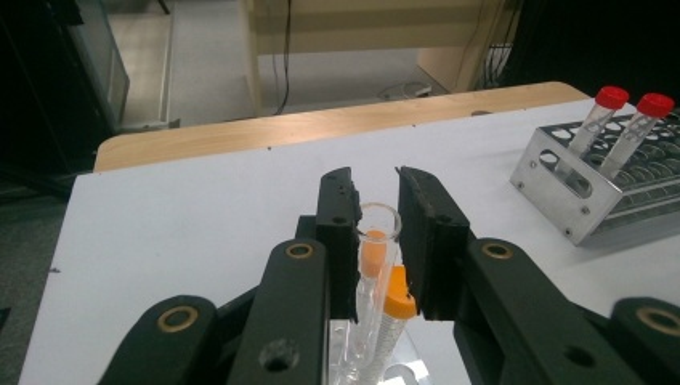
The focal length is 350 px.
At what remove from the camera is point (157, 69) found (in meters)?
2.069

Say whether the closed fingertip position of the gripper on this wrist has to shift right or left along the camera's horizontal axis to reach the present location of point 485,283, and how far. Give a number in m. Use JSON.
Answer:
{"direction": "right", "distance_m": 0.018}

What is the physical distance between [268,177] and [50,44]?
1.131 m

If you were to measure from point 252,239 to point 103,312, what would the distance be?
0.122 m

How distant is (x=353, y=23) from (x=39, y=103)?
45.57 inches

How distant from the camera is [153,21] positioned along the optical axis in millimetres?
2675

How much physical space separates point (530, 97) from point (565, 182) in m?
0.347

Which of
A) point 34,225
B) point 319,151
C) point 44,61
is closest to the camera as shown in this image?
point 319,151

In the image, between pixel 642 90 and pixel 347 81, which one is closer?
pixel 642 90

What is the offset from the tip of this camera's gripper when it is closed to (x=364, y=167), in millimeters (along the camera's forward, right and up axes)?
(293, 19, 31)

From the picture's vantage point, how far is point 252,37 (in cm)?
144.3

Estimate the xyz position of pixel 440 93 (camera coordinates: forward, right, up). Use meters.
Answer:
(2.029, 0.587, 0.576)

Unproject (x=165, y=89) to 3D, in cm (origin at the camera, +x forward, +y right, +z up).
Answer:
(190.2, -95.3, 56.8)

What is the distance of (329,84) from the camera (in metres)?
2.061

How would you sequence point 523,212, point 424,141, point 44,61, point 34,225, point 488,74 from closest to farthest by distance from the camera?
point 523,212, point 424,141, point 44,61, point 34,225, point 488,74

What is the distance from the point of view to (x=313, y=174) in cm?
39.0

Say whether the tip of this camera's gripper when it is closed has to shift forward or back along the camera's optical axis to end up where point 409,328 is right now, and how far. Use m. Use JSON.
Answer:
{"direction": "forward", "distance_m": 0.151}

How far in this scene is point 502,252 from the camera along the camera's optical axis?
0.074 metres

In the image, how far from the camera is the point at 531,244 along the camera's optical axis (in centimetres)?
33.5

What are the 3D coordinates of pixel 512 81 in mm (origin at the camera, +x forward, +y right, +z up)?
(1453, 725, 468)

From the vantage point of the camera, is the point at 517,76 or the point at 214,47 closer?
the point at 517,76

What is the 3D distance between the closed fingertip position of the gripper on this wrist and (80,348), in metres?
0.246

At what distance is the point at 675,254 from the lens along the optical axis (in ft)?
1.113

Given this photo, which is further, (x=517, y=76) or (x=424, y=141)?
(x=517, y=76)

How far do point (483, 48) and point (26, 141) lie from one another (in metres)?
1.882

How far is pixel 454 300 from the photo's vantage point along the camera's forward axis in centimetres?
8.4

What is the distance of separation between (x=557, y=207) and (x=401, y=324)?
279 millimetres
